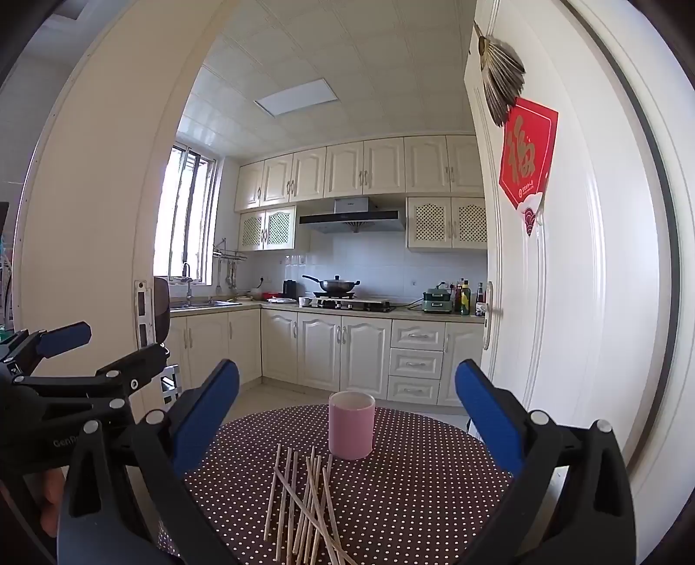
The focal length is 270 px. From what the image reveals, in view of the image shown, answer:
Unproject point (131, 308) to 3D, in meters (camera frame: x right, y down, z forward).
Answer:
(-0.367, 0.042, 0.351)

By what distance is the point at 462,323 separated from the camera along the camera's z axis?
1.758 meters

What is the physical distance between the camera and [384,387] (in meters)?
1.964

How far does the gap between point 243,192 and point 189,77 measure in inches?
96.53

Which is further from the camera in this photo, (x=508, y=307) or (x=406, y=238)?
(x=406, y=238)

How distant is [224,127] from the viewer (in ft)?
6.203

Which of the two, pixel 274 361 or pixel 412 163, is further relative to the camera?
pixel 274 361

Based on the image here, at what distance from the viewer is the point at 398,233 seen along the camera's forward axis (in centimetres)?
242.0

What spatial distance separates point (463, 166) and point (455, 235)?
588 mm

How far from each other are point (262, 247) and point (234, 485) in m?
2.575

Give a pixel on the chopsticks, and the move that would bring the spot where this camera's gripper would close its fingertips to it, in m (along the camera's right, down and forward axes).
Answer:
[304, 504], offset (-0.057, 0.263, 0.142)

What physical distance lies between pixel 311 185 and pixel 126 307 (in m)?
2.219

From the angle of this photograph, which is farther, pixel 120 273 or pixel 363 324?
pixel 363 324

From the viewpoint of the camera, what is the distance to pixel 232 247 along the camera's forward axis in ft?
8.868

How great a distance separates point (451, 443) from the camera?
0.427 m

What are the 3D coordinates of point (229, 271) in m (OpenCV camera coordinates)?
(-1.231, -0.138, 2.669)

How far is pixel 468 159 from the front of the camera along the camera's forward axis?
1.867 metres

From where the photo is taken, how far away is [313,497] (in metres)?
0.281

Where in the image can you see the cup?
[351, 425]

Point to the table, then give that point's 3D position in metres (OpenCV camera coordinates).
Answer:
(413, 500), at (0.097, 0.309, 0.284)
